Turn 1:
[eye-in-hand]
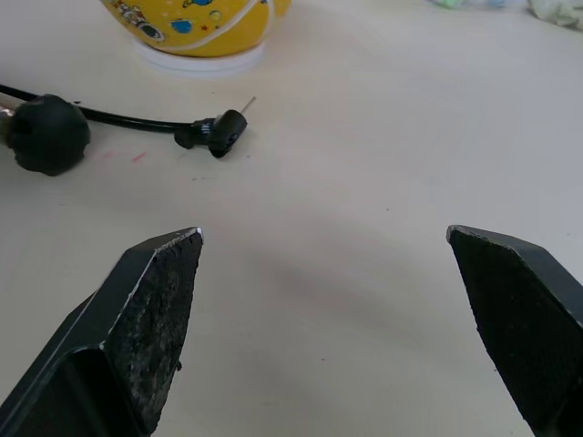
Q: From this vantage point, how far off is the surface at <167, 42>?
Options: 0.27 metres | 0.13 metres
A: 0.27 metres
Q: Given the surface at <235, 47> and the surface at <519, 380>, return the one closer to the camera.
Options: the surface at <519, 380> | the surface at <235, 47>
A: the surface at <519, 380>
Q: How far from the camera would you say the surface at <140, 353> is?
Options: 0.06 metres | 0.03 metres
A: 0.06 metres
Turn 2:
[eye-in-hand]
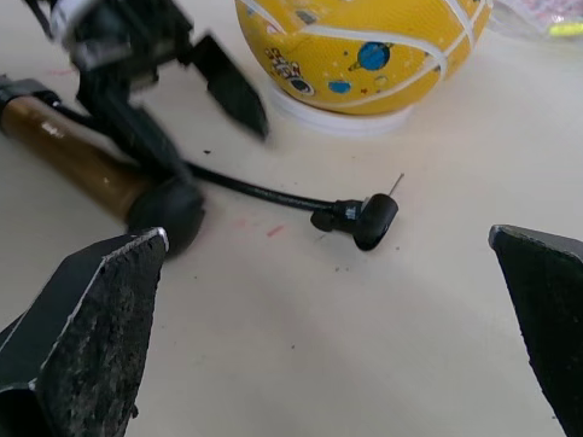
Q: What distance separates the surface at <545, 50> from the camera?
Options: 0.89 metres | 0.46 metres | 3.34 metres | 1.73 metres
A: 0.46 metres
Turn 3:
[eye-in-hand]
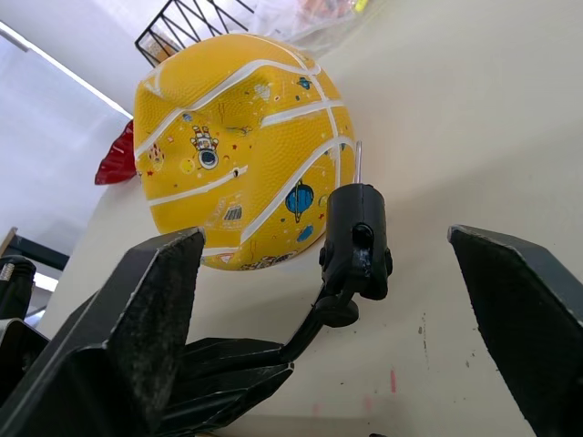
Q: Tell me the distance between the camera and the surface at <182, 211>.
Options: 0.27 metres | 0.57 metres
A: 0.27 metres
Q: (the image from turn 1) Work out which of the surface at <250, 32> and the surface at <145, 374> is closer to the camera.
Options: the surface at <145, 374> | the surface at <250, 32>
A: the surface at <145, 374>
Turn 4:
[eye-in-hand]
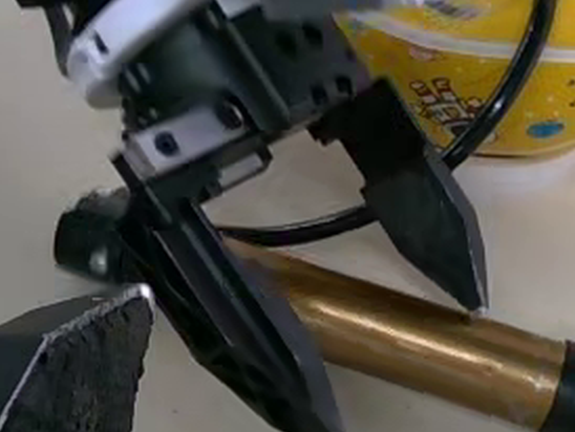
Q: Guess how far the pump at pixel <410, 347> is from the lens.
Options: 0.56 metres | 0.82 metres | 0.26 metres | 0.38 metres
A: 0.26 metres
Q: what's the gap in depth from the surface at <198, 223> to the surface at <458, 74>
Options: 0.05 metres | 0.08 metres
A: 0.08 metres
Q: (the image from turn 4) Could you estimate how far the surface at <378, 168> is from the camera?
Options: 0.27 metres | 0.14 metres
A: 0.27 metres
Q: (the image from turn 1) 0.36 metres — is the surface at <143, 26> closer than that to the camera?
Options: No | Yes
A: Yes
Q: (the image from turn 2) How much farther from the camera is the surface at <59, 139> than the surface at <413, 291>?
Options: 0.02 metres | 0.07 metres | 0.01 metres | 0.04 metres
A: 0.04 metres
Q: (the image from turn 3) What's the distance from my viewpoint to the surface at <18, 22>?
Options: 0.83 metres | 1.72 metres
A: 0.83 metres
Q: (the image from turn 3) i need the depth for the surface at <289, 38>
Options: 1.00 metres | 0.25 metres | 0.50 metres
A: 0.50 metres
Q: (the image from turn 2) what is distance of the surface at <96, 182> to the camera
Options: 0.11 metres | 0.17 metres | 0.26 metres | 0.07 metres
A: 0.26 metres
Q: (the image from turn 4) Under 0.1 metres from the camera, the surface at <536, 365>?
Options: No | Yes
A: No
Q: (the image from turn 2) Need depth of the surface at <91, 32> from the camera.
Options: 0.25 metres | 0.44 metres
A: 0.25 metres
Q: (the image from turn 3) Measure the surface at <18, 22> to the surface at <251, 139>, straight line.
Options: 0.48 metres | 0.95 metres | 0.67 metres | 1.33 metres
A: 0.95 metres
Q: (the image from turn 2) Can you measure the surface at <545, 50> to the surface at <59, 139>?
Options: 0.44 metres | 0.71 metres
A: 0.44 metres
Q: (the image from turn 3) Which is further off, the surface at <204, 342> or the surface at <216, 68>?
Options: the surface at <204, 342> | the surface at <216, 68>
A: the surface at <216, 68>
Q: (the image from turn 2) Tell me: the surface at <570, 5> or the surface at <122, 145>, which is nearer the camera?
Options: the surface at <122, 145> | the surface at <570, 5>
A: the surface at <122, 145>
